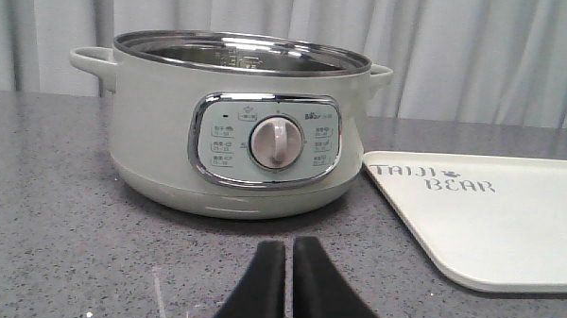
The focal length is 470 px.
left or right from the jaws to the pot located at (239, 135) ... left
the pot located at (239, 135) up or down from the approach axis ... down
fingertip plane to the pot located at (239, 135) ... 8.8 inches
